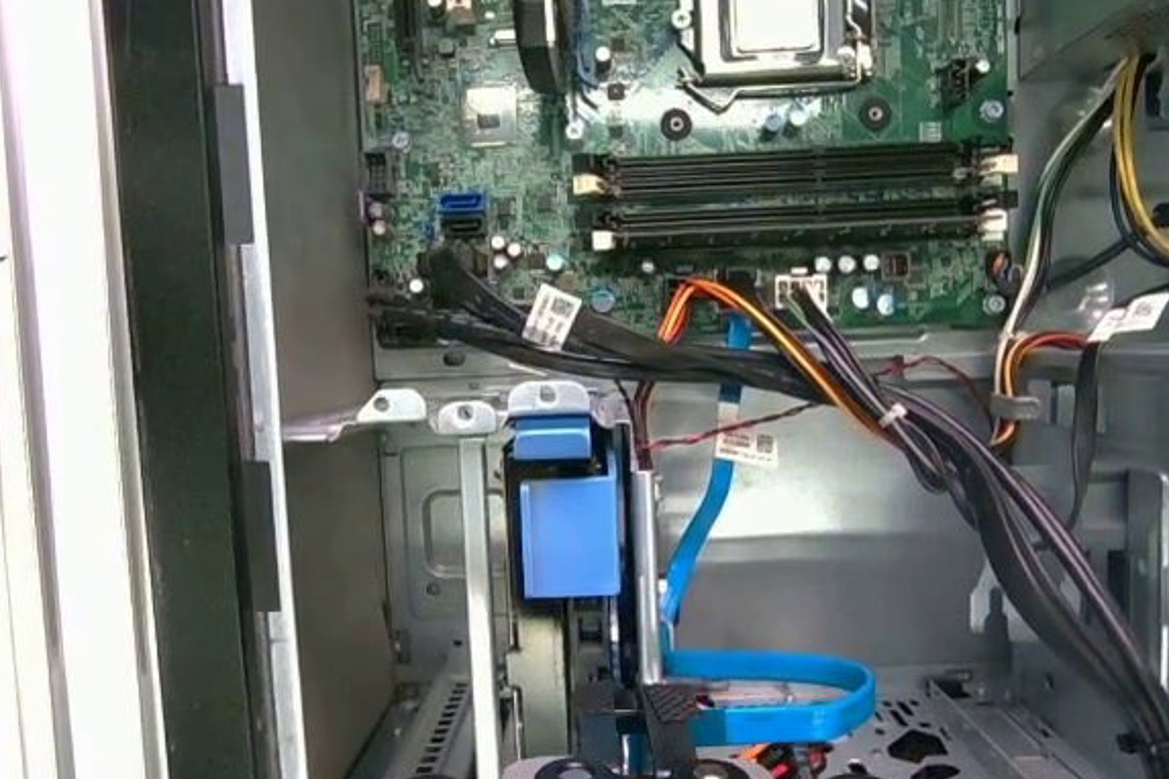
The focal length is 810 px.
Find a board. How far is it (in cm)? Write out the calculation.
Pixel: (941, 3)
Edge pixels: (364, 120), (1004, 120)
Size in pixels = 1004 - 364 = 640 px
Real size ~ 24.5 cm
Depth = focal length * real size / size in pixels = 810 * 24.5 / 640 = 31.0 cm
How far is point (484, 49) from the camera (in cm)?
31.0
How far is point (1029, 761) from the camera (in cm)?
26.9
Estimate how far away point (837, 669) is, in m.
0.20
